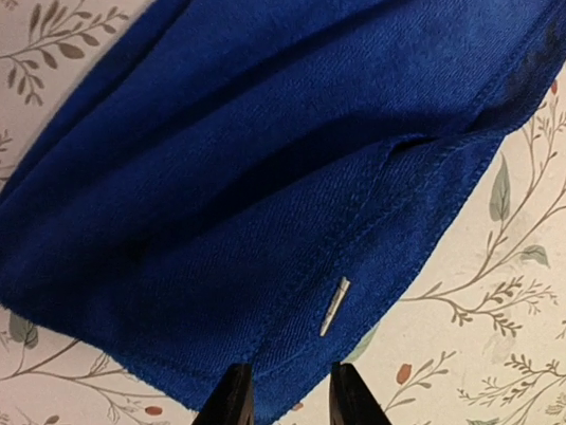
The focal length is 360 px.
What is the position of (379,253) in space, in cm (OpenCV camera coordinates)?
(3.8, 1.6, 14.0)

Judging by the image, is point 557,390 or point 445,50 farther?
point 557,390

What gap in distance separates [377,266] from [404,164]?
4.8 centimetres

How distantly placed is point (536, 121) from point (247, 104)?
0.14 metres

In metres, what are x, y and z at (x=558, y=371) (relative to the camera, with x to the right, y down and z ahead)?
(0.176, 0.106, 0.170)

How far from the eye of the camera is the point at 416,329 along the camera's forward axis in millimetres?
151

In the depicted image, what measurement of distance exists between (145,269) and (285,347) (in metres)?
0.06

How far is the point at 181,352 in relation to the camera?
4.95 inches

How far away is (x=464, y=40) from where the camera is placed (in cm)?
12.7

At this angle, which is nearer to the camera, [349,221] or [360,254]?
[349,221]

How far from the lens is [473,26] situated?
0.13 meters

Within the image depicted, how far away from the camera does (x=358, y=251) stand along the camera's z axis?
0.445 ft

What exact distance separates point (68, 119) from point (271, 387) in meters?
0.14

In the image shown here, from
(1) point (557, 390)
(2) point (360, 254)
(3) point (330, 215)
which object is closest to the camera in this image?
(3) point (330, 215)

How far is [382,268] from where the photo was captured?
0.465 feet

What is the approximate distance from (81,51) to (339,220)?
0.12 meters

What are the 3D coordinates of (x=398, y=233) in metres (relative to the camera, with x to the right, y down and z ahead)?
(0.046, 0.008, 0.139)

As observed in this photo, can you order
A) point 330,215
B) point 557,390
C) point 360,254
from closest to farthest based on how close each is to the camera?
point 330,215
point 360,254
point 557,390

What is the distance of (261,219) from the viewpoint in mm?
116

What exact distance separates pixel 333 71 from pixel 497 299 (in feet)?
0.44

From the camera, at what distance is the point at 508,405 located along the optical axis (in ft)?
0.55

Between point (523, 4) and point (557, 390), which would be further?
point (557, 390)

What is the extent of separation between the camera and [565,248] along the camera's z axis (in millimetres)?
159
